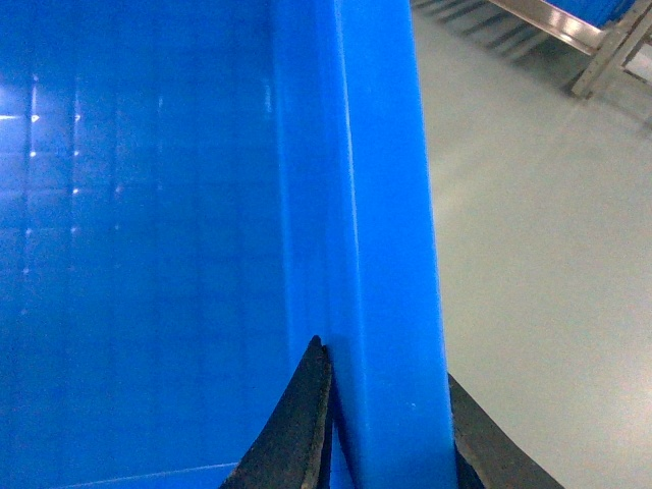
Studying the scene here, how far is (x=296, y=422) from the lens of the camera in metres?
0.07

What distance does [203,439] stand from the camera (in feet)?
0.68

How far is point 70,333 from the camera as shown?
208mm

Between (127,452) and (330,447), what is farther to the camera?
(127,452)

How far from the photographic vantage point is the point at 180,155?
0.749 feet

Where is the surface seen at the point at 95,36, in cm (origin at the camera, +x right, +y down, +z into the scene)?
(-13.8, -12.6, 23.5)

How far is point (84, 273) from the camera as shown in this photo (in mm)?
213

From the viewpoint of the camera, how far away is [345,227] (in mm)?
70

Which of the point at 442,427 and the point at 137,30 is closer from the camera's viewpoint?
the point at 442,427

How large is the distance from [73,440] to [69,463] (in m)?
0.01

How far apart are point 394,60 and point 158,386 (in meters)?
0.20

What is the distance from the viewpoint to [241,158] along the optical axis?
231mm

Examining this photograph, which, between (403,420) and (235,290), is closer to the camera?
(403,420)

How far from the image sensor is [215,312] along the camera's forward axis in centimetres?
21.7

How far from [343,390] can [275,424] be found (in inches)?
0.51

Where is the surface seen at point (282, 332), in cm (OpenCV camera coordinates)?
(-2.7, 4.3, 21.9)

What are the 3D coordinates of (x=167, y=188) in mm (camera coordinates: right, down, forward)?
(-91, -35, 225)

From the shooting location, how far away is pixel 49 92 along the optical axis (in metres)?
0.23

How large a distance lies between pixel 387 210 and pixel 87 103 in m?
0.23

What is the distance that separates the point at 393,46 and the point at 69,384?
219mm

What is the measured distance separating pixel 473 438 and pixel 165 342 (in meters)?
0.19
